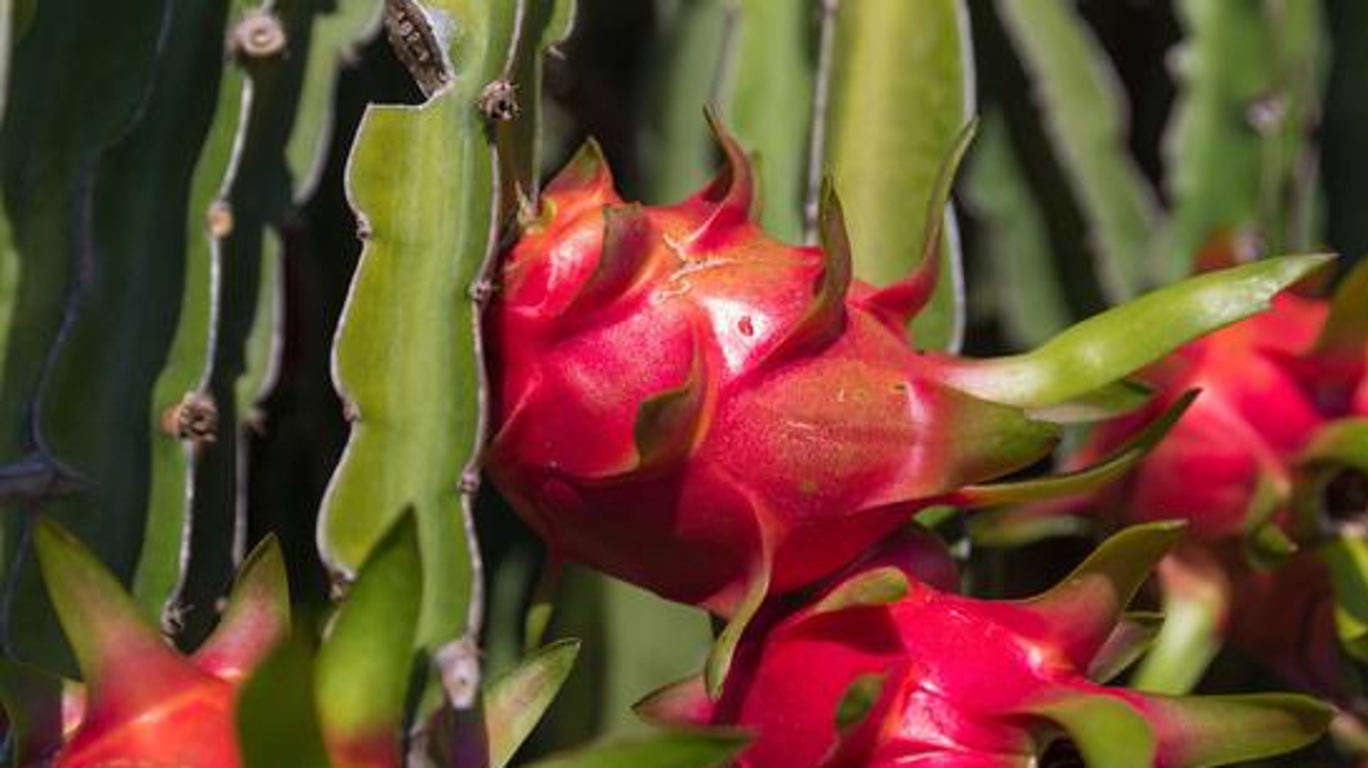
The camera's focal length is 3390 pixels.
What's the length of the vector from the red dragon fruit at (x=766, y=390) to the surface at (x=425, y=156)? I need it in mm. 93 mm.
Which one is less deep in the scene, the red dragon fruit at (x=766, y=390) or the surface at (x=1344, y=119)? The red dragon fruit at (x=766, y=390).
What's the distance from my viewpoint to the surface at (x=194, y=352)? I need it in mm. 748 mm.
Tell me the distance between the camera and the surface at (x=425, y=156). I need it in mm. 717 mm.
